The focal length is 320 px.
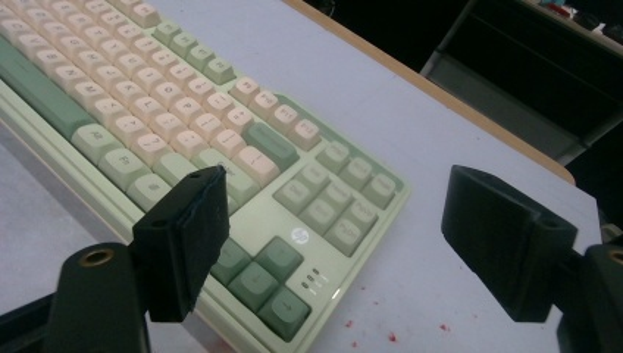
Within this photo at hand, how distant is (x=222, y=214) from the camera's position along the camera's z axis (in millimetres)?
98

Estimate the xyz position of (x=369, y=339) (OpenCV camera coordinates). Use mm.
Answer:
(33, 91, 179)

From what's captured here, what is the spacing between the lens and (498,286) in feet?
0.262

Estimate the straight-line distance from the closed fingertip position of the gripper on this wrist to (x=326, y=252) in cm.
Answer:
7.3

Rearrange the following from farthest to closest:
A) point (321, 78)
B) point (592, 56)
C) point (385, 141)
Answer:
point (592, 56) → point (321, 78) → point (385, 141)

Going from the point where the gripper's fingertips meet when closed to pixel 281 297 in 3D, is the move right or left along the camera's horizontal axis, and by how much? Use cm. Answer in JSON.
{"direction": "left", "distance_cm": 2.2}

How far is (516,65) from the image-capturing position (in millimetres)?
1372

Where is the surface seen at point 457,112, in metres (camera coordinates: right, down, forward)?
(0.206, -0.091, 0.443)

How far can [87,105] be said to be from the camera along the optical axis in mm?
188

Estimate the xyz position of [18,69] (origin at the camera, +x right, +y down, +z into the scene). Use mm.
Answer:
(-171, -63, 186)

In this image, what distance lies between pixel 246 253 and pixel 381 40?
5.782 ft

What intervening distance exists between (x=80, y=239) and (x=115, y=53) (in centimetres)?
13.2

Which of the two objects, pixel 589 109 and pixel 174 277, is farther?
pixel 589 109

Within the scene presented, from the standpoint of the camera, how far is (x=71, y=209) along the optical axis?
0.563 feet

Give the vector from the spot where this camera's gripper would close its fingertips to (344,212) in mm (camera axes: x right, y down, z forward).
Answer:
(12, 13, 81)

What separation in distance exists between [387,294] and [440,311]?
0.038 m

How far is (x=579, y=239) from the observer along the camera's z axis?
0.312 meters

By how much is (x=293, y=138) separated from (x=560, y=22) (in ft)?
4.118

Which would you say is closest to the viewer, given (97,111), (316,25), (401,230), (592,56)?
(97,111)

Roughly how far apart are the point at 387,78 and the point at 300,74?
0.126 meters

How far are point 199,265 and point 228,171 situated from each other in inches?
4.36

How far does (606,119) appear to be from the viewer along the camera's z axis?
1277 mm

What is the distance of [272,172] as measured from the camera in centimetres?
19.6

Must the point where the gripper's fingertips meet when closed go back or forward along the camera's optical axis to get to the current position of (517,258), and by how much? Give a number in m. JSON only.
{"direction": "back", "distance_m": 0.039}

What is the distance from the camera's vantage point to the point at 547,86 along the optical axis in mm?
1340

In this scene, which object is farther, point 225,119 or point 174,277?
point 225,119

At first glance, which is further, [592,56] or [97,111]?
[592,56]
